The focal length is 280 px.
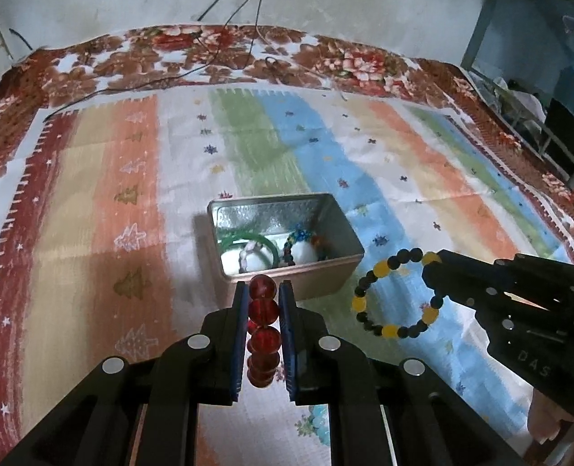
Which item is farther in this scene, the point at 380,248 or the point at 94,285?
the point at 380,248

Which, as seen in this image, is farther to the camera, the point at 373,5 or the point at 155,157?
the point at 373,5

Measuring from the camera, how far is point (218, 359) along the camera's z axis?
7.5 centimetres

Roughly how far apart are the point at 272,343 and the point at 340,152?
0.442 metres

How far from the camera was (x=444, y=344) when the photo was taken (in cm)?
27.4

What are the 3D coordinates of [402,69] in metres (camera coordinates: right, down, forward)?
(0.469, -0.628, 0.879)

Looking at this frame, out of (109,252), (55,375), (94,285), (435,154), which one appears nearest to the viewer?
(55,375)

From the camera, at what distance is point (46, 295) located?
21.4cm

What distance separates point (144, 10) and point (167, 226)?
882 millimetres

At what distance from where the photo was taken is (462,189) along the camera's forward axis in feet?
1.744

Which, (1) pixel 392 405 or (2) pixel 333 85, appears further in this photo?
(2) pixel 333 85

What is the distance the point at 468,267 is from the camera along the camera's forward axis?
14.4cm

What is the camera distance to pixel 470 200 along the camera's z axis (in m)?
0.512

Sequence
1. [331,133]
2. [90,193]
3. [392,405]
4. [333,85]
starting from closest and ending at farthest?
[392,405], [90,193], [331,133], [333,85]

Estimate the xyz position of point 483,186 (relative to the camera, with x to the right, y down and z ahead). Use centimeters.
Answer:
(50.5, -11.1, 57.2)

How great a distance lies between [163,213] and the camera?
32.2 cm

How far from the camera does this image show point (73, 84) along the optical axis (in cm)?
47.8

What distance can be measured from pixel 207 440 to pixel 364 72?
104.5 cm

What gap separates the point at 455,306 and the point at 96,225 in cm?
48.7

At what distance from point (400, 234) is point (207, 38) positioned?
84.5 cm

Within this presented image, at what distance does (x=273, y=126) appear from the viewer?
50.5 cm

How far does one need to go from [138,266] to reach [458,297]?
29.5cm

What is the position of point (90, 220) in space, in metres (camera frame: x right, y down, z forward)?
(-0.249, -0.014, 0.289)
